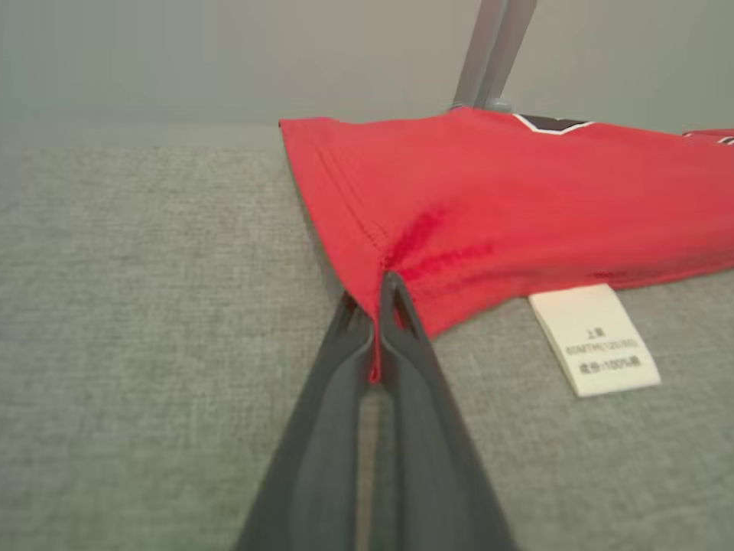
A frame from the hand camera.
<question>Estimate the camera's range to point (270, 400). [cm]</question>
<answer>Looks like 8.4 cm.</answer>
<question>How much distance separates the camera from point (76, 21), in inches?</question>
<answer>Roughly 12.3 in from the viewpoint.</answer>
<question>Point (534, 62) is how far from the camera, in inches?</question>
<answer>Somewhere near 17.5 in.</answer>
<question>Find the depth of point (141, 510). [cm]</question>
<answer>6.8 cm.</answer>
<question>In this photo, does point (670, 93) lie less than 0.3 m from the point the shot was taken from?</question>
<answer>no</answer>
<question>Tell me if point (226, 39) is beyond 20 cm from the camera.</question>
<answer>yes</answer>
